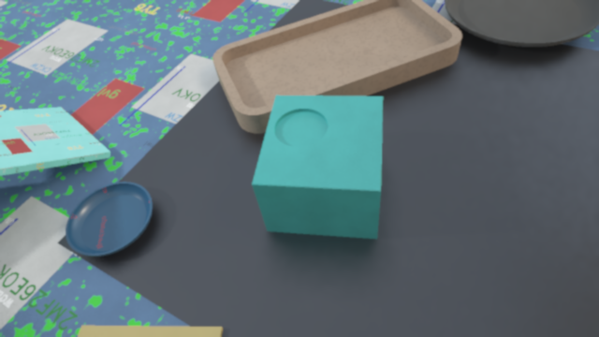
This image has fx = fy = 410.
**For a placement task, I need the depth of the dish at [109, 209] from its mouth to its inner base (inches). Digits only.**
0.3

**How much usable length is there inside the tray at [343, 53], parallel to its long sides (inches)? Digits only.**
8.1

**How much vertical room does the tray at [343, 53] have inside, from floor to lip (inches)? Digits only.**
0.5

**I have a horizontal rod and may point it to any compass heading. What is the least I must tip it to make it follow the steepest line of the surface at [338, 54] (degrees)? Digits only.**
0

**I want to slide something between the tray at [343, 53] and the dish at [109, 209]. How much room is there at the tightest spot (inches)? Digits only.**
3.8

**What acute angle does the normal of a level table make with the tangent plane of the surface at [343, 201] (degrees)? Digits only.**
0

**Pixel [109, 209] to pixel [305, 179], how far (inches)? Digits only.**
6.6

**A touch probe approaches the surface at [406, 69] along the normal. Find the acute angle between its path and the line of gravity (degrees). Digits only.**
90

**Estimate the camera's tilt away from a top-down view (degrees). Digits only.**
40

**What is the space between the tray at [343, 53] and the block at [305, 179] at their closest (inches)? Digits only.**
0.9

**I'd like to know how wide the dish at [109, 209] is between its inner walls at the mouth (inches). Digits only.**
2.4

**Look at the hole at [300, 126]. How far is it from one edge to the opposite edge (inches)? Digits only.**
1.4

